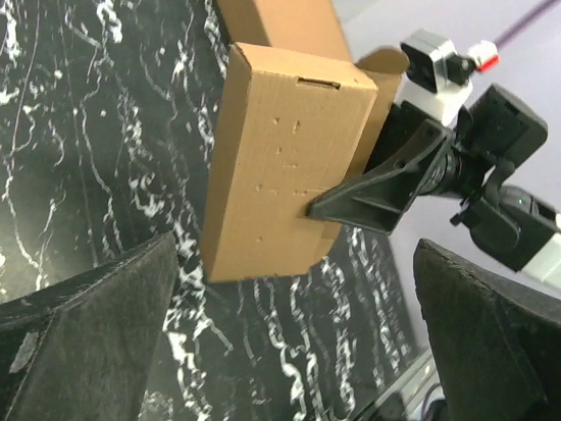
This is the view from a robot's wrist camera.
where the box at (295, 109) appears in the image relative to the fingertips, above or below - above
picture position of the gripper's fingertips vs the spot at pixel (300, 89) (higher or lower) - lower
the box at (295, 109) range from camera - 10.1 inches
